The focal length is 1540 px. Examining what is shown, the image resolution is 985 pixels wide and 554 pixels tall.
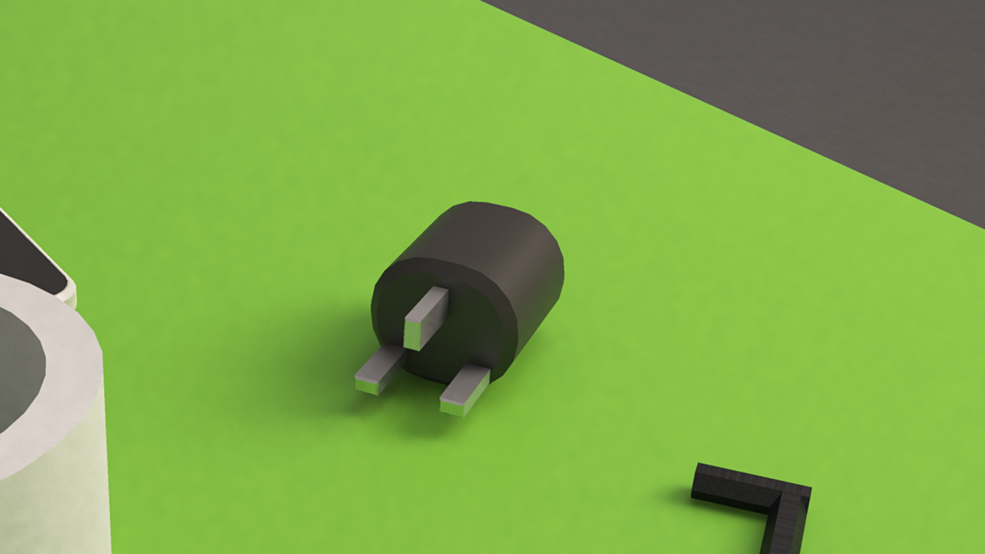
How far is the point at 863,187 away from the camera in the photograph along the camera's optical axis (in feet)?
1.72

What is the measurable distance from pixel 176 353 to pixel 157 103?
17.7cm

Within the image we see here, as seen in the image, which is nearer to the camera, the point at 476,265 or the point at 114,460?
the point at 114,460

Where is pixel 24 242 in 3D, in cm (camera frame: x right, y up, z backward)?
(-12.8, 1.0, -42.2)

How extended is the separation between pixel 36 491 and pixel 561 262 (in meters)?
0.17

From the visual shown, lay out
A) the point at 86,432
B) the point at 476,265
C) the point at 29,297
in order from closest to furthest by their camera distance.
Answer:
the point at 86,432
the point at 29,297
the point at 476,265

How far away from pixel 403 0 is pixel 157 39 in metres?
0.12

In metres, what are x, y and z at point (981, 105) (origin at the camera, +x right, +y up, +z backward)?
(0.993, 0.350, -3.129)

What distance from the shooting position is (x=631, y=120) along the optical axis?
22.23 inches

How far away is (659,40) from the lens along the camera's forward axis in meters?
3.35

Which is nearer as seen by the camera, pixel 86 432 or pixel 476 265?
pixel 86 432

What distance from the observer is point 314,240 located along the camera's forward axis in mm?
455

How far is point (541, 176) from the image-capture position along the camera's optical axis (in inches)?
20.16

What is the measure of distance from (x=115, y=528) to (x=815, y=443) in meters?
0.17

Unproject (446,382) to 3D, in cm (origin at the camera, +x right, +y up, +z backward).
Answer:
(-1.2, -2.6, -38.5)

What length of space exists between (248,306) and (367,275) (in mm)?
38

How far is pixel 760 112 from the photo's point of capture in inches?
117.75

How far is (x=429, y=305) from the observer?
0.36 meters

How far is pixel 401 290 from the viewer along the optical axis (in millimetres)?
377

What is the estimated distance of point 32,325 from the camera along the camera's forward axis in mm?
303

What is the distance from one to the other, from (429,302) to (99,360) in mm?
94

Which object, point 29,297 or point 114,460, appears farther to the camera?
point 114,460

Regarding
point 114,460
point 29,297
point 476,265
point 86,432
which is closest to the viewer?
point 86,432
